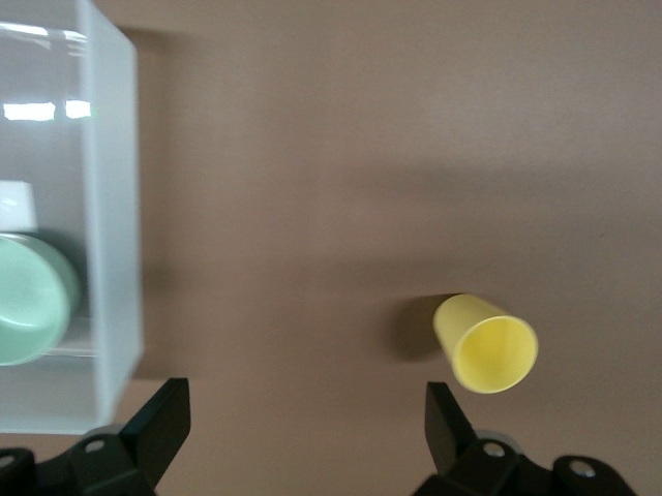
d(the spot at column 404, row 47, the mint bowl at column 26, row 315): 43.8 centimetres
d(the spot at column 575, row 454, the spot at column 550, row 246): 28.2 centimetres
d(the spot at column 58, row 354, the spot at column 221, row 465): 21.1 centimetres
